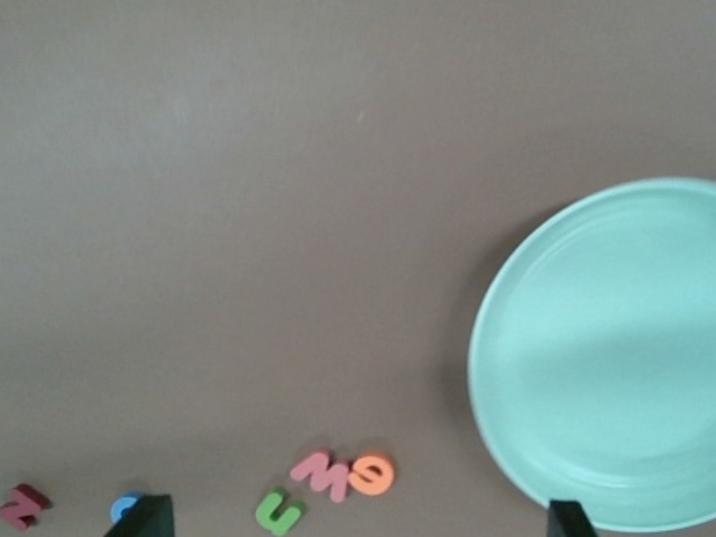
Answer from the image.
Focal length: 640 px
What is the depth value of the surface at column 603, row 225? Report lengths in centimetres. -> 33.1 cm
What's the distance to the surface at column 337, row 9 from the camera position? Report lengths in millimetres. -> 337 mm
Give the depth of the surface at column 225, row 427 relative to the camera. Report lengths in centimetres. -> 38.8 cm
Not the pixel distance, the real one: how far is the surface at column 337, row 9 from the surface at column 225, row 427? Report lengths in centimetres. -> 24.8 cm
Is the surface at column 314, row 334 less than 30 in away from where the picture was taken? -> yes
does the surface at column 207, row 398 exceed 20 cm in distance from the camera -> yes
